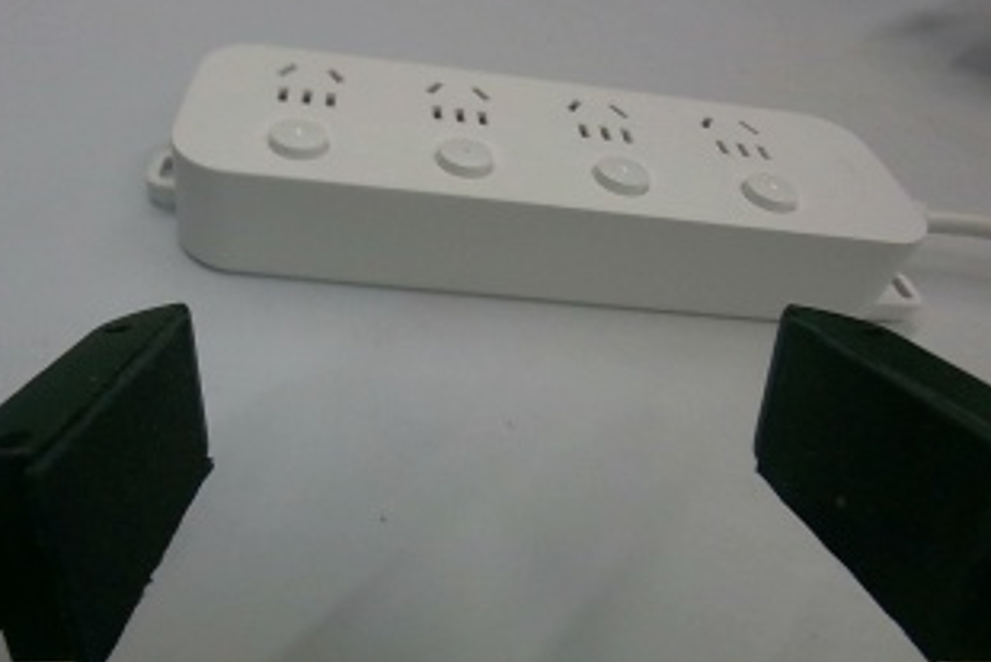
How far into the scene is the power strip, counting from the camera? Around 0.168 meters.
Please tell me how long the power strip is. Around 0.201 meters.
